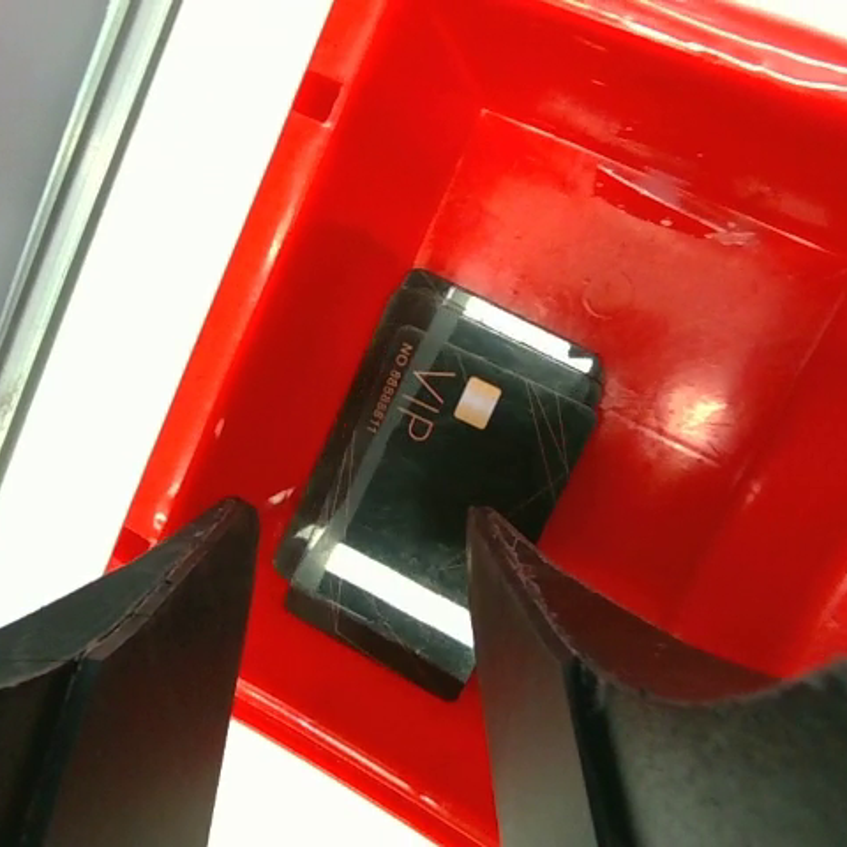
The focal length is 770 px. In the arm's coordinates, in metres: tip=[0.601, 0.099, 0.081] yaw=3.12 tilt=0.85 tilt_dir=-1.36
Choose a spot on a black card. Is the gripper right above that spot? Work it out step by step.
Black card: at (466, 415)
Where the gripper would land: (412, 487)
Offset right in the image: about 0.014 m
Offset up in the image: about 0.019 m
Image right, in the arm's axes = (cos(yaw), sin(yaw)) = (cos(3.12), sin(3.12)) = (-1.000, 0.022)
Image up, in the arm's axes = (-sin(yaw), cos(yaw)) = (-0.022, -1.000)
Move = offset right * image right + offset up * image up = 0.014 * (-1.000, 0.022) + 0.019 * (-0.022, -1.000) = (-0.014, -0.019) m
New position = tip + move = (0.601, 0.099) + (-0.014, -0.019) = (0.587, 0.080) m
Distance to move = sqrt((-0.014)^2 + (-0.019)^2) = 0.024 m
Lined up (within 0.02 m)? 0.024 >= 0.02, so no
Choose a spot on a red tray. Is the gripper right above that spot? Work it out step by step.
Red tray: at (819, 233)
Where the gripper would land: (412, 487)
Offset right in the image: about 0.091 m
Offset up in the image: about 0.059 m
Image right, in the arm's axes = (cos(yaw), sin(yaw)) = (cos(3.12), sin(3.12)) = (-1.000, 0.022)
Image up, in the arm's axes = (-sin(yaw), cos(yaw)) = (-0.022, -1.000)
Move = offset right * image right + offset up * image up = 0.091 * (-1.000, 0.022) + 0.059 * (-0.022, -1.000) = (-0.092, -0.057) m
New position = tip + move = (0.601, 0.099) + (-0.092, -0.057) = (0.509, 0.042) m
Distance to move = sqrt((-0.092)^2 + (-0.057)^2) = 0.108 m
Lined up (within 0.02 m)? 0.108 >= 0.02, so no
